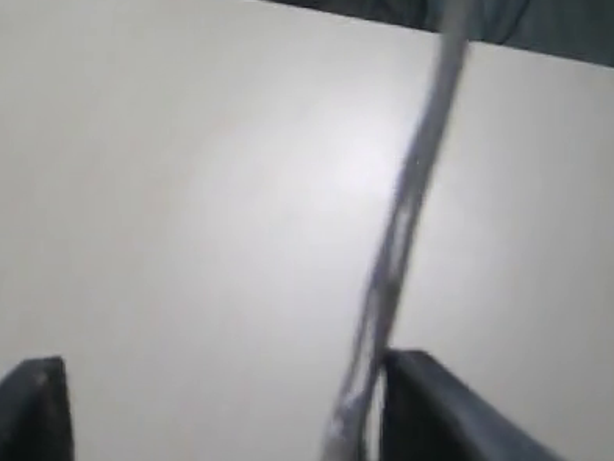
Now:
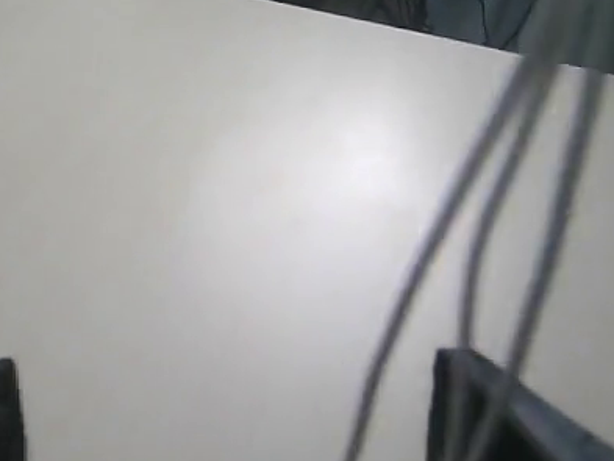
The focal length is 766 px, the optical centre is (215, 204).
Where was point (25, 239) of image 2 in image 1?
[21, 241]
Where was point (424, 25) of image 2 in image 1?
[424, 22]
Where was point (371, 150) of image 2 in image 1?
[360, 148]
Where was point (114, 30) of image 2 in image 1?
[110, 35]
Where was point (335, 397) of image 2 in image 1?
[320, 389]
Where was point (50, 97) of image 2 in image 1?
[46, 102]
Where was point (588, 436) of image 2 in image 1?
on the gripper
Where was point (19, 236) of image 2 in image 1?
[15, 238]
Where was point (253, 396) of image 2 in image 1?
[241, 389]
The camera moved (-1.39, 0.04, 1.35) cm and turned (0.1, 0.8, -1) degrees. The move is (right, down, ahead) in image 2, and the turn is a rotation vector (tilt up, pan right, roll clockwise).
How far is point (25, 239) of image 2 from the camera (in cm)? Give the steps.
Same point in image 1: (21, 241)
Lens distortion: small
With the camera's turn undone = (21, 241) rotated by (-0.1, -0.8, 1) degrees = (9, 239)
Disparity in x = 9 - 25 = -16 px
Pixels from centre = 9 - 215 = -206 px
Depth = (focal length * move right - pixels from centre * move ahead) / disparity = (766 * (-1.39) - (-206) * 1.35) / (-16) = (-1064.74 - (-278.1)) / (-16) = -786.64 / (-16) = 49.2 cm
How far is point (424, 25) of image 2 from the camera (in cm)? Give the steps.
Same point in image 1: (424, 22)
Lens distortion: small
With the camera's turn undone = (424, 22) rotated by (-0.1, -0.8, 1) degrees = (416, 28)
Disparity in x = 416 - 424 = -8 px, too small to triangulate
Depth ~ 219.5 cm
